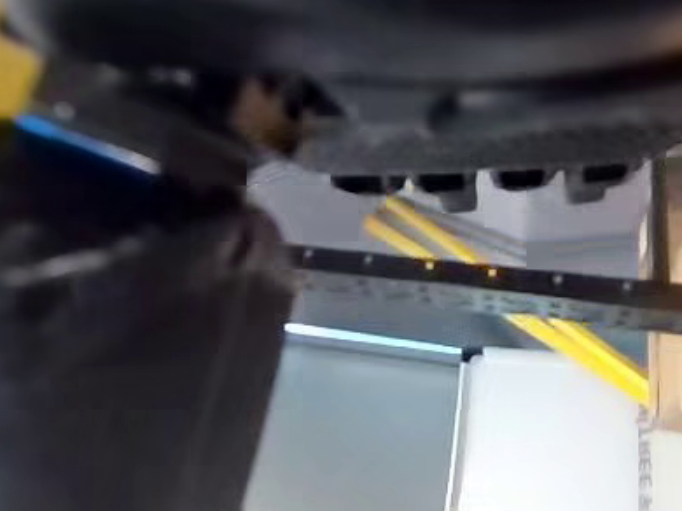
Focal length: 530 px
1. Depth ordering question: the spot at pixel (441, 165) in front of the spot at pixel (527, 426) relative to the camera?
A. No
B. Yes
B
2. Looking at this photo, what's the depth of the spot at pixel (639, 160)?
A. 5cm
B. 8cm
B
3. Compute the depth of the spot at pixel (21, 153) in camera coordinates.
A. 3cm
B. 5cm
B
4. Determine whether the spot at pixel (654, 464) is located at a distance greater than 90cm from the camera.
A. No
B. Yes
B
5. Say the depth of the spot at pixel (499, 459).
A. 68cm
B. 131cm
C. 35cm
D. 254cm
B
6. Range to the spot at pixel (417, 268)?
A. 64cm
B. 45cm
B
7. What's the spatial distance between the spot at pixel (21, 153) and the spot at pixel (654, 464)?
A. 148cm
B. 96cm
A
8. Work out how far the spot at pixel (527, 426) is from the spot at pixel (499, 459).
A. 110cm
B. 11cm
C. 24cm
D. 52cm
B
